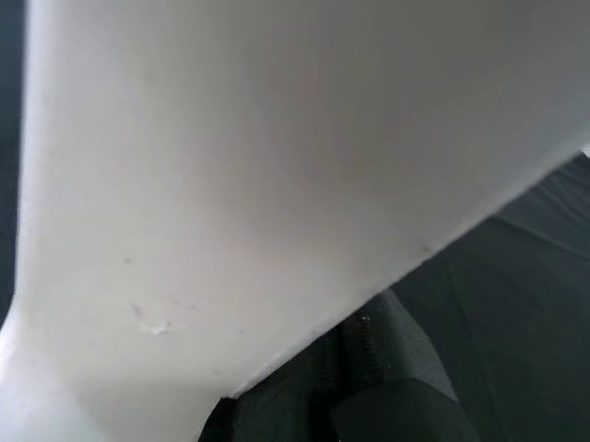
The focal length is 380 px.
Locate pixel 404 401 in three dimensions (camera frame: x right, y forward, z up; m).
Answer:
(0.017, 0.061, -0.029)

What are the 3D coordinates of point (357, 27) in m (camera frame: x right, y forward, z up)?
(0.008, 0.051, 0.027)

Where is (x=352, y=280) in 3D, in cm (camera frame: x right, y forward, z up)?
(0.9, 6.5, -1.0)

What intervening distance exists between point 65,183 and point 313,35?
42 millimetres

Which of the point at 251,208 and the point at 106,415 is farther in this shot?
the point at 106,415

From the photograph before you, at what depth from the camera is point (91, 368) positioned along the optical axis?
0.075 meters

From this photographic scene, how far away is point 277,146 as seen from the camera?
0.180ft

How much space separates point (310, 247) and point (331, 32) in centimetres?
3.2

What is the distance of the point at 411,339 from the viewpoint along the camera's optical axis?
0.230 feet

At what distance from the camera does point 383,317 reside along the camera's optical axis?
0.072 meters

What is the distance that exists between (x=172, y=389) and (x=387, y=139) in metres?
0.062

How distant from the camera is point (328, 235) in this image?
61mm

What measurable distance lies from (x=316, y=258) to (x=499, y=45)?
40 mm

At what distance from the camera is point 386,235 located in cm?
6.1

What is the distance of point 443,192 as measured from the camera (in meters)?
0.057

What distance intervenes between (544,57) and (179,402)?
0.084 metres

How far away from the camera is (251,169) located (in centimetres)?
5.6

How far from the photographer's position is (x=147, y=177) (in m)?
0.058

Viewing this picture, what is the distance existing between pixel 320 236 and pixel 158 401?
0.049 meters
